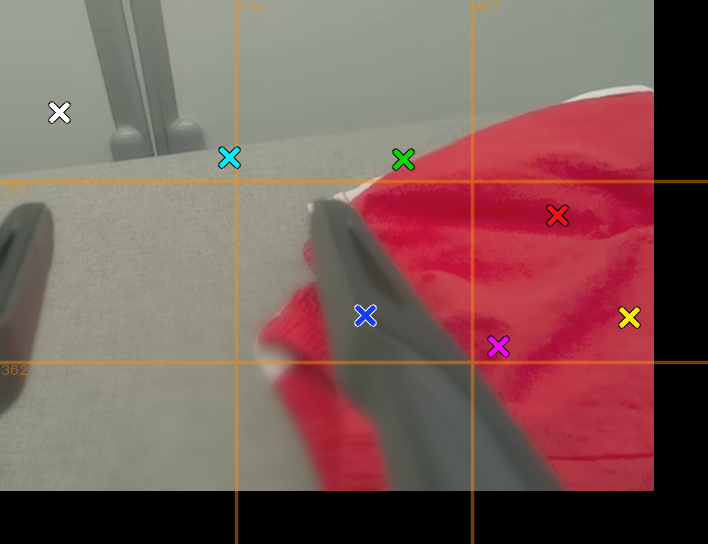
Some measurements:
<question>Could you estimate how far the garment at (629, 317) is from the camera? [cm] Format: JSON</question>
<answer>{"estimate_cm": 21.8}</answer>
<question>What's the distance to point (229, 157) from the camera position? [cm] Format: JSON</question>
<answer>{"estimate_cm": 42.0}</answer>
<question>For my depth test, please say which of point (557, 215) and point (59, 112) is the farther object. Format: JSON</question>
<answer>{"estimate": "point (59, 112)"}</answer>
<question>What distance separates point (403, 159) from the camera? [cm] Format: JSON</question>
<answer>{"estimate_cm": 40.6}</answer>
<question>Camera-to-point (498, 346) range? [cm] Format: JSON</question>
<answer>{"estimate_cm": 19.9}</answer>
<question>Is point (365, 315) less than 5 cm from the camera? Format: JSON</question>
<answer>{"estimate": false}</answer>
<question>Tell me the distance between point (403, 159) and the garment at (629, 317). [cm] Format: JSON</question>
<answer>{"estimate_cm": 20.6}</answer>
